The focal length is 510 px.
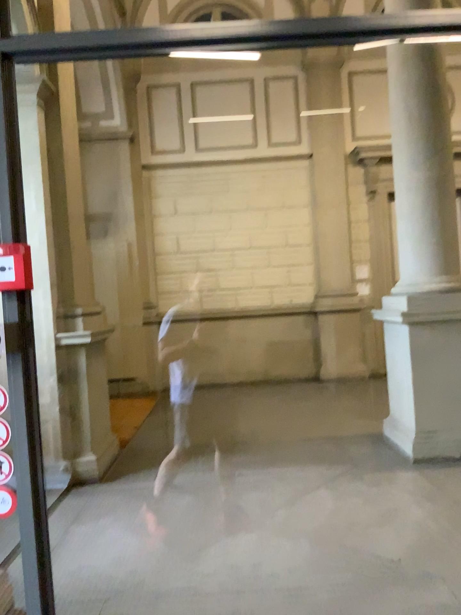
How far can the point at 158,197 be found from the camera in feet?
5.17

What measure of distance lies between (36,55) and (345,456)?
395cm

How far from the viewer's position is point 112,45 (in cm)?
153

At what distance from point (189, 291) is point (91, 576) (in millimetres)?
2201

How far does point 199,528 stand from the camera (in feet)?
11.2

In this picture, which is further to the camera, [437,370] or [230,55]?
[437,370]

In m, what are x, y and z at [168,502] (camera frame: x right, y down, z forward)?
(-0.48, 1.50, 3.90)

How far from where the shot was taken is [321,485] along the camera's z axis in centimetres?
395

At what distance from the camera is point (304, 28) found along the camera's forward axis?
1.55 metres

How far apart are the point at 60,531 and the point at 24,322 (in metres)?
2.57

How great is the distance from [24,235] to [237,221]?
655 millimetres

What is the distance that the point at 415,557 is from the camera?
288cm

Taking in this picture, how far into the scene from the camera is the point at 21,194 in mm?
1553

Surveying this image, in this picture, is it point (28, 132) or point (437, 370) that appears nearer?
point (28, 132)

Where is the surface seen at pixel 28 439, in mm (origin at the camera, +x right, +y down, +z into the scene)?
(-616, 407, 1555)

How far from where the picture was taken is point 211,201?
5.13 feet

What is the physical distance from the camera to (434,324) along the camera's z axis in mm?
4438

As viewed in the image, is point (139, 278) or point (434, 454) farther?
point (434, 454)

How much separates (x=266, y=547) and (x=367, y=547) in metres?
0.60

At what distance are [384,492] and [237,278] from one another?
9.27 ft

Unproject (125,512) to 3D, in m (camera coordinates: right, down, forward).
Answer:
(-0.79, 1.52, 3.77)
